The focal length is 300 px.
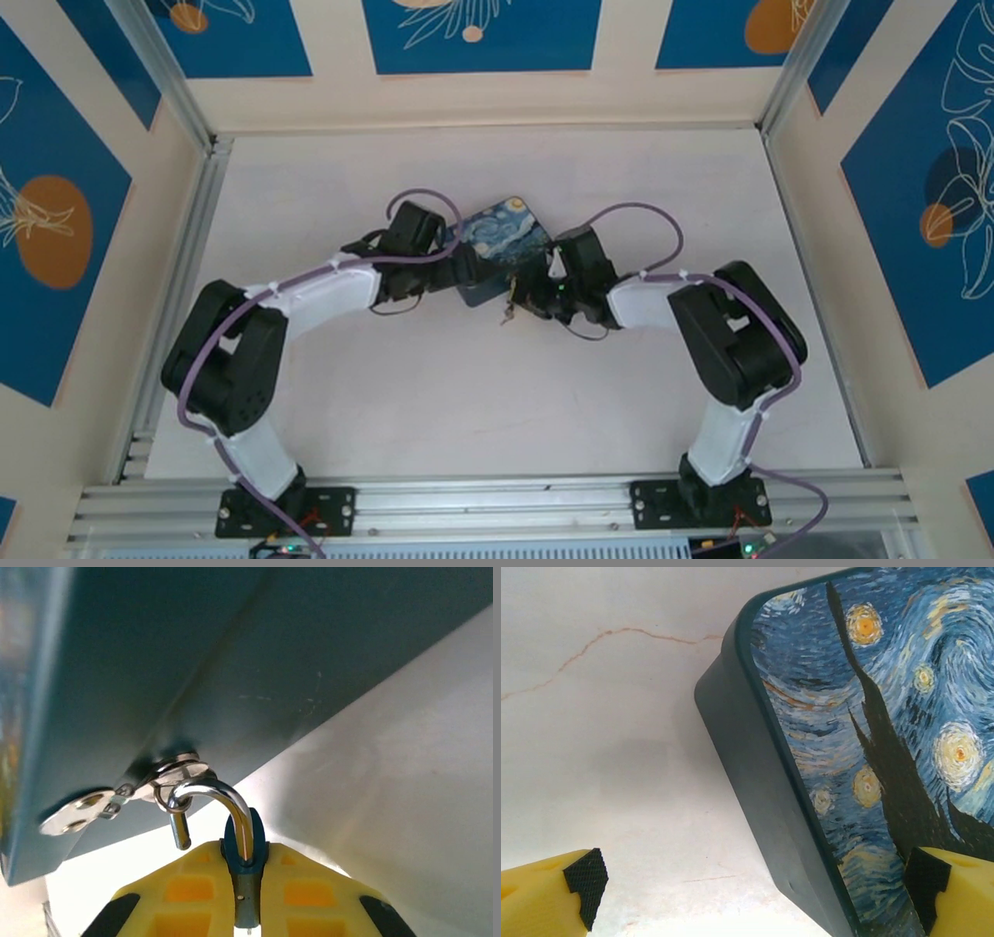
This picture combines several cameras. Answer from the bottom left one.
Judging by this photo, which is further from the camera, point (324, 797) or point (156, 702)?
point (324, 797)

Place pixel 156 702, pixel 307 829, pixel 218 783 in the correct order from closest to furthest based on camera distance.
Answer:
pixel 156 702 < pixel 218 783 < pixel 307 829

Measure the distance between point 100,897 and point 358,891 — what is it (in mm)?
307

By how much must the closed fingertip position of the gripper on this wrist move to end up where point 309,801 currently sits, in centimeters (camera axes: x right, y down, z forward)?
(2.0, -1.8, 0.4)

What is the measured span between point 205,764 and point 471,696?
0.063 m

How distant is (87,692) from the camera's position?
4.5cm

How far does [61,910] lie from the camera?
47.8cm

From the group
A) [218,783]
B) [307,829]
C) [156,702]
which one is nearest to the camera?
[156,702]

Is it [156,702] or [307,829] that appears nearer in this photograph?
[156,702]

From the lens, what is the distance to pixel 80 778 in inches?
2.57

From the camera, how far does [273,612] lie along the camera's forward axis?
46 millimetres

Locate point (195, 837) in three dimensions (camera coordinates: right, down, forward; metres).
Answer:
(-0.025, 0.043, 0.154)

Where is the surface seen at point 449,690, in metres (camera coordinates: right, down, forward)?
(0.045, -0.013, 0.066)

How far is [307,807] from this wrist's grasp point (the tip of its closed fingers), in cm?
2.5

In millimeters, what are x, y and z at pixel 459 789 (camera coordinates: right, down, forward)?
(48, 8, 67)

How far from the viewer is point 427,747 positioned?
7.0 centimetres

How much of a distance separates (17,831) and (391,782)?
9.6cm

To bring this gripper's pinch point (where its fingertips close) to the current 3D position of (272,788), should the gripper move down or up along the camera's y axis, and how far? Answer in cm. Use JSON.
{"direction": "up", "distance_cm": 2.1}

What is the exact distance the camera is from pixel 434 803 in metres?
0.071

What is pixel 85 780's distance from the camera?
0.067 m

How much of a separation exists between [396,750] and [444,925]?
4.4 cm

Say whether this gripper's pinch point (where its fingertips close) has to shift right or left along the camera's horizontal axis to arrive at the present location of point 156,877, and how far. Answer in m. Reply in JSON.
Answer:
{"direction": "left", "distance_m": 0.022}

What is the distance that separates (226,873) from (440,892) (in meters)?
0.052

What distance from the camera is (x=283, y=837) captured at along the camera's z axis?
0.108 m

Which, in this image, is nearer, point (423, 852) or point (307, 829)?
point (423, 852)

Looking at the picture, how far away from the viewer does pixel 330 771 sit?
0.299 feet
